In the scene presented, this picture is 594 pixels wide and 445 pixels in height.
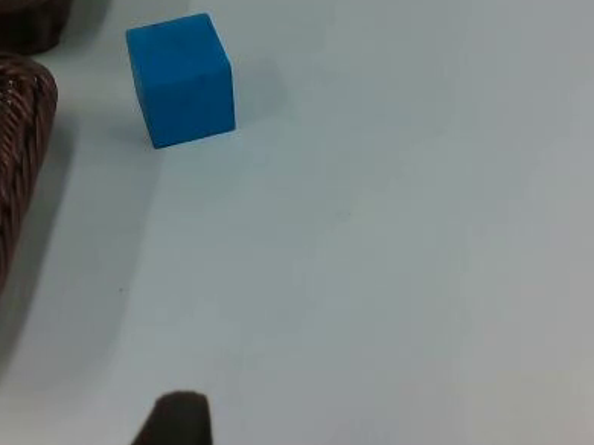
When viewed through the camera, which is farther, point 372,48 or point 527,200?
point 372,48

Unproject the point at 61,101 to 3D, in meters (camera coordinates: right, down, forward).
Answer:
(-0.140, -0.072, 0.544)

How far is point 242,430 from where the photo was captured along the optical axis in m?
0.414

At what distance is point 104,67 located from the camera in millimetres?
562

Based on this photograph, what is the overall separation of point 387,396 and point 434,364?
2.8cm

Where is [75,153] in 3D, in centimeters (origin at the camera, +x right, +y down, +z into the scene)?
(-12.5, -3.9, 51.8)

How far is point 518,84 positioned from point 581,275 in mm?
136

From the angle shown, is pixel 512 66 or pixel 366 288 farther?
pixel 512 66

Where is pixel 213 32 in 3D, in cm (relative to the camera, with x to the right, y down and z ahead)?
(-4.6, -10.5, 50.9)

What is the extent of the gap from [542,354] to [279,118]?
0.198 meters

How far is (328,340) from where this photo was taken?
17.45 inches

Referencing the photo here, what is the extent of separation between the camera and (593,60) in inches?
22.26

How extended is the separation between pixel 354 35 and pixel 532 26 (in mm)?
110

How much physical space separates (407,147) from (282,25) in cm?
12.7

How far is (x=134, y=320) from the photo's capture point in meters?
0.450

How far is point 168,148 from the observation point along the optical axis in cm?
52.1

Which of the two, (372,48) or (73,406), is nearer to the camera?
(73,406)

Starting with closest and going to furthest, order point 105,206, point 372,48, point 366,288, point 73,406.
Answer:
point 73,406 → point 366,288 → point 105,206 → point 372,48

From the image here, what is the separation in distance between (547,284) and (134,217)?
0.213 m

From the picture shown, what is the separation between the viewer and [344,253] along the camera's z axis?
1.560 feet

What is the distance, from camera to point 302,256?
0.474m

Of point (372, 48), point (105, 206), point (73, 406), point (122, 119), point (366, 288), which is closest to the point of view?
point (73, 406)

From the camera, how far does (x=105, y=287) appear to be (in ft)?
1.514
